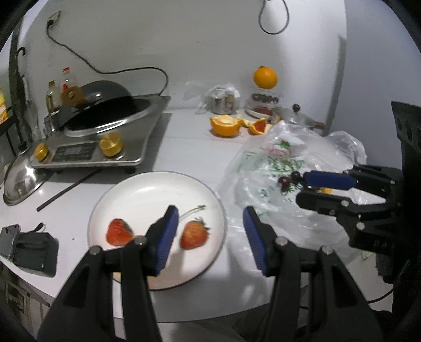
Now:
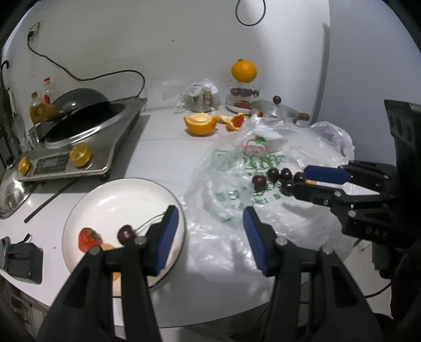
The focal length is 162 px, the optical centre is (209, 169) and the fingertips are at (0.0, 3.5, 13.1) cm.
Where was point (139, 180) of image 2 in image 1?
[173, 174]
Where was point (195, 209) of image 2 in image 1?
[228, 205]
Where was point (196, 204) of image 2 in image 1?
[229, 200]
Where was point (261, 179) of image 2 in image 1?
[286, 180]
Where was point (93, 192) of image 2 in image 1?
[124, 183]
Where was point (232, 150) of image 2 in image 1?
[260, 152]
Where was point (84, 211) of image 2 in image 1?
[114, 201]
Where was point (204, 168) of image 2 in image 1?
[235, 167]
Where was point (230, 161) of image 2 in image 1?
[256, 163]
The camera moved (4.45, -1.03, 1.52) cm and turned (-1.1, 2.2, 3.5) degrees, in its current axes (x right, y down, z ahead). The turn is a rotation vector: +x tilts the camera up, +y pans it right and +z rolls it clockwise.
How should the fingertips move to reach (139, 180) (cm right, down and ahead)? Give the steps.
Match in image 1: (173, 174)
Lens distortion: too large to triangulate
Estimated depth ~ 23.6 cm
Right of the camera ~ -11.1 cm
Down from the camera ~ 1.7 cm
Offset = (right, down, depth) - fingertips = (-11.1, 1.7, 23.6) - (0.0, 3.5, 13.1) = (-11.1, -1.8, 10.5) cm
Is that point where the fingertips would close? no
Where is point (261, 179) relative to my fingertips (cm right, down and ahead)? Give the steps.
Match in image 1: (286, 180)
Lens distortion: too large to triangulate
Estimated depth ~ 26.5 cm
Right of the camera ~ 8.8 cm
Down from the camera ~ 1.6 cm
Offset = (right, down, depth) - fingertips = (8.8, 1.6, 26.5) - (0.0, 3.5, 13.1) = (8.8, -1.9, 13.4) cm
Is that point where the fingertips would close? no
